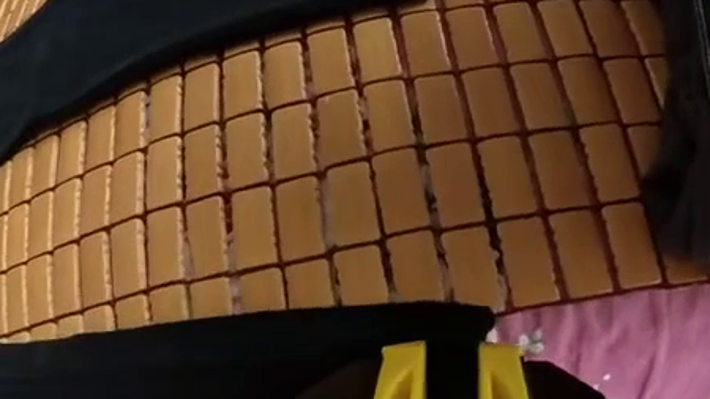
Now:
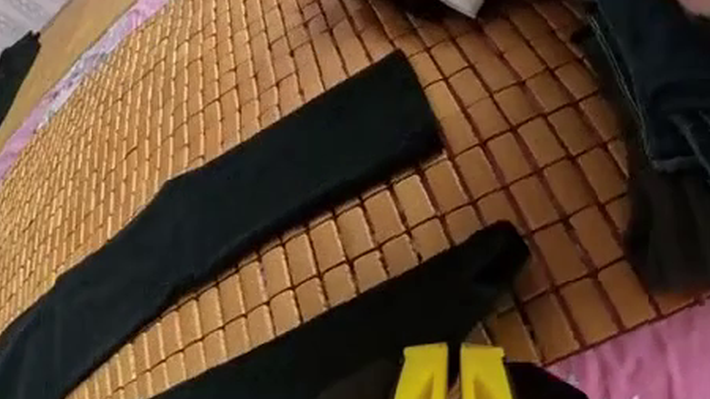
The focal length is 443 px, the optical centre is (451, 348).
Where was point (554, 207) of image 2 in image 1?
[563, 109]
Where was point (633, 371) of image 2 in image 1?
[615, 342]
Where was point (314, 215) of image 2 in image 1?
[234, 43]
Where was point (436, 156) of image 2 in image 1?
[419, 3]
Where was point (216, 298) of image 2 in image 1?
[82, 137]
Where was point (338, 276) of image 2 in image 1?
[246, 128]
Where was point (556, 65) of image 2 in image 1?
out of view
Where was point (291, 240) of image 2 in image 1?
[194, 70]
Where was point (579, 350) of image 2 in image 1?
[558, 302]
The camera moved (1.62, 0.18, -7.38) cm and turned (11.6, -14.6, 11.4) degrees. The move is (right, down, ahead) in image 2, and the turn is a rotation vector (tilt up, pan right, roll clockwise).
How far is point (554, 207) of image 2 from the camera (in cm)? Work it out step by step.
Match in image 1: (563, 109)
Lens distortion: too large to triangulate
Depth by eye ≈ 25.7 cm
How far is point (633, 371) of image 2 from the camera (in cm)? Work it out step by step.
Match in image 1: (615, 342)
Lens distortion: too large to triangulate
Depth by eye ≈ 23.3 cm
